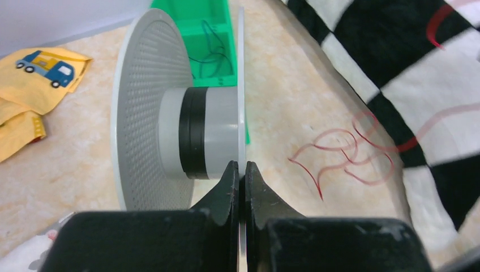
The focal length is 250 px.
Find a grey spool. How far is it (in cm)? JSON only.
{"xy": [162, 155], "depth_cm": 17.4}
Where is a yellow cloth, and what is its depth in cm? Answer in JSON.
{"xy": [22, 130], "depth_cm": 44.7}
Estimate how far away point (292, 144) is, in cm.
47.2
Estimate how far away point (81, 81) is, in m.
0.52
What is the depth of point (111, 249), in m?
0.03
